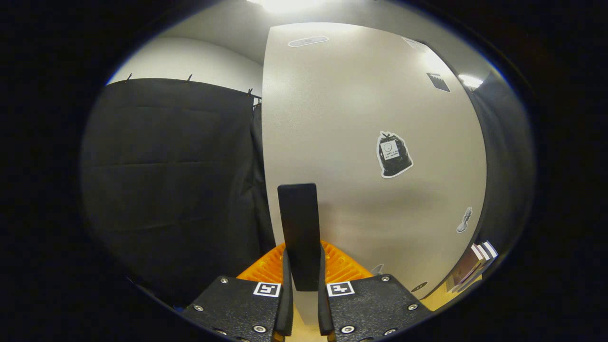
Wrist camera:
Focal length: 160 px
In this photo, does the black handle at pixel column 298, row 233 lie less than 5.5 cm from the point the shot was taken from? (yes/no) no
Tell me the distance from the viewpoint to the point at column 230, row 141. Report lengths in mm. approximately 1051 mm
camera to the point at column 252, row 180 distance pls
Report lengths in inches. approximately 44.7 in
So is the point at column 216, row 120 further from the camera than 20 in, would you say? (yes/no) yes
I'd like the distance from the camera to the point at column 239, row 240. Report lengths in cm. approximately 97.3 cm
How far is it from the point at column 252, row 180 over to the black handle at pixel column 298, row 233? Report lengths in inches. approximately 42.9 in
